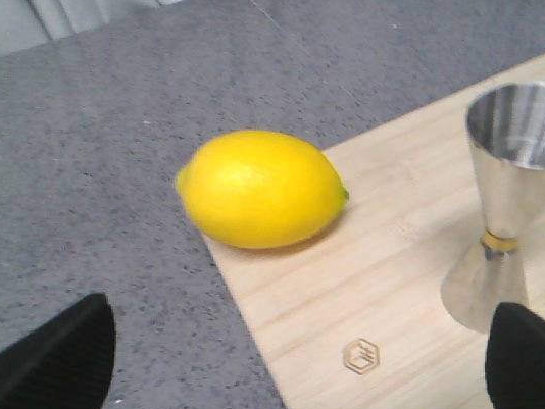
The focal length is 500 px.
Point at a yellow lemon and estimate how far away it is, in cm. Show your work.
Pixel: (256, 188)
Edges: (191, 218), (327, 159)
Apparent span = sqrt((327 - 191)**2 + (218 - 159)**2) = 148 px
Physical span ~ 7.7 cm
Depth = focal length * physical span / apparent span = 500 * 7.7 / 148 = 26.0 cm
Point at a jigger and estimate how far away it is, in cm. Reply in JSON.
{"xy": [537, 134], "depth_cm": 18.8}
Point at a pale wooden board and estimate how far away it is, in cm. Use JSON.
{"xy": [364, 279], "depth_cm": 26.7}
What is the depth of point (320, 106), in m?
0.406
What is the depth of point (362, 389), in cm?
22.9
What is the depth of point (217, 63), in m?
0.466
